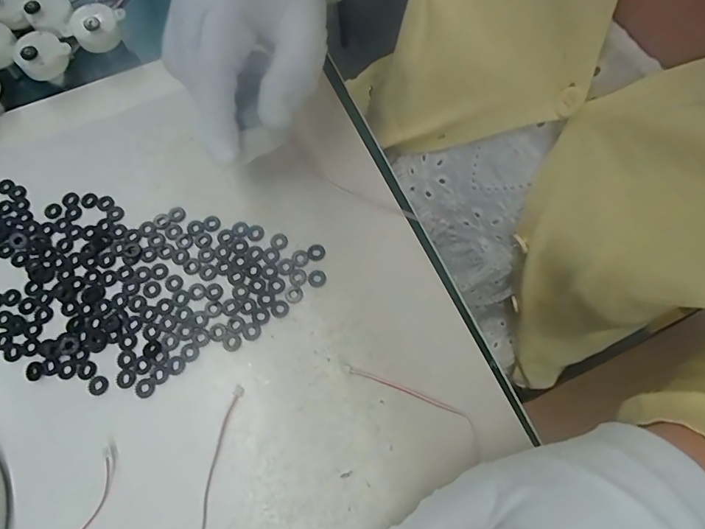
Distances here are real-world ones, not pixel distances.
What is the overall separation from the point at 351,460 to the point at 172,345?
4.66 inches

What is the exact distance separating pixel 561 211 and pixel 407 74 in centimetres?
12.6

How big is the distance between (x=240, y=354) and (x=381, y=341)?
81 millimetres

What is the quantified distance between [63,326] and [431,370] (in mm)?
214

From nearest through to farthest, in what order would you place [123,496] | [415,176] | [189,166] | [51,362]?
[123,496] < [51,362] < [189,166] < [415,176]

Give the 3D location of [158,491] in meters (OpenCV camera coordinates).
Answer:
(-0.101, 0.118, 0.203)

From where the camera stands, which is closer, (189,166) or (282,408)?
(282,408)

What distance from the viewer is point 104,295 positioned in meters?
0.237

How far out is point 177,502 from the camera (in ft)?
0.662

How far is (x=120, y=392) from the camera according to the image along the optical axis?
218mm

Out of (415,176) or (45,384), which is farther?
(415,176)

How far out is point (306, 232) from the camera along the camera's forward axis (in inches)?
10.15

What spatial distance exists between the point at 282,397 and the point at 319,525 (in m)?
0.066

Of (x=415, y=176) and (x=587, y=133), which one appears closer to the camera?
(x=587, y=133)

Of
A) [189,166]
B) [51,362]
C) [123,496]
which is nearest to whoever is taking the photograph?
[123,496]

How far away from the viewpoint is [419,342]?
0.777 feet

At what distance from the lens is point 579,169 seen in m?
0.214

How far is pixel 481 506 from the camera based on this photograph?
181mm

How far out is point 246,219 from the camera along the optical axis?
259 millimetres

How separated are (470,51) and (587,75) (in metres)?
0.055

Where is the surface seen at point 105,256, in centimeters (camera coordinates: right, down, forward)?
(-15.4, -0.5, 24.5)

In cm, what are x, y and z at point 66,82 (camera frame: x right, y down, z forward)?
(-20.6, -13.0, 28.5)

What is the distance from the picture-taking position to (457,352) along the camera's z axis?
0.770 ft
